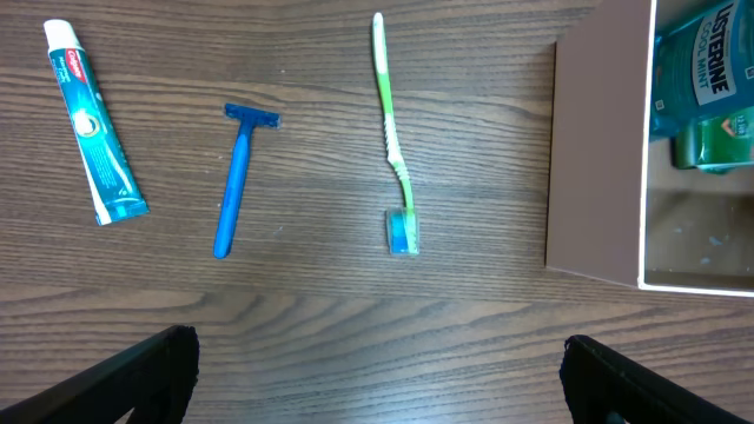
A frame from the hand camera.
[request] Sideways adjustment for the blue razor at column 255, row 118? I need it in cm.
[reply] From here, 9.0 centimetres left.
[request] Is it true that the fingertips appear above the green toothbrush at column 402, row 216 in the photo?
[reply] No.
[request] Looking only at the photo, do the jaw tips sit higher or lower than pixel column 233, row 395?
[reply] In the photo, the jaw tips appear higher than pixel column 233, row 395.
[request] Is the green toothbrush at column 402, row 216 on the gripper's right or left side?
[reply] Right for the green toothbrush at column 402, row 216.
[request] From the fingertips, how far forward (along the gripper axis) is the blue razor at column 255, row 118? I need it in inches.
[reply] Approx. 8.3 inches.
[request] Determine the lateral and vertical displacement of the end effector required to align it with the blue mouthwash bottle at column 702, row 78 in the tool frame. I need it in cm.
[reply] You'd move 20.2 centimetres right and 4.4 centimetres up.
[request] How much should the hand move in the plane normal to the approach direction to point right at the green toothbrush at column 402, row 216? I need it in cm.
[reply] Move the gripper 1.8 centimetres right and 5.6 centimetres down.
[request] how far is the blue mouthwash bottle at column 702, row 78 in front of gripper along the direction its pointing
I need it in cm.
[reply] Estimated 17.8 centimetres.
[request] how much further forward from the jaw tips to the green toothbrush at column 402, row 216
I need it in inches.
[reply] Roughly 7.3 inches.
